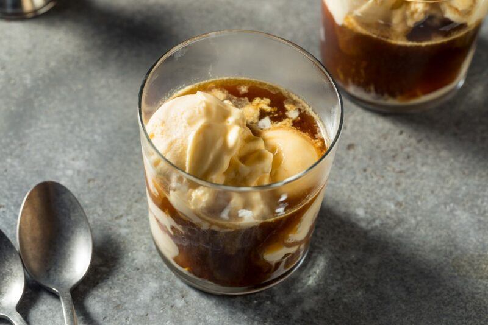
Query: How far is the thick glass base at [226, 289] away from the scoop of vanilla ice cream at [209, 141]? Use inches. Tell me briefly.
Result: Best guess: 3.1 inches.
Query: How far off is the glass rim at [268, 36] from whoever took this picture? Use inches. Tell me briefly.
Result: Maybe 18.2 inches.
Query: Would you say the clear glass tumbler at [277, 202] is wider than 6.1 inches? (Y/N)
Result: N.
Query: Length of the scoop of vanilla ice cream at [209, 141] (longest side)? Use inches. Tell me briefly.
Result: Approximately 2.0 inches.
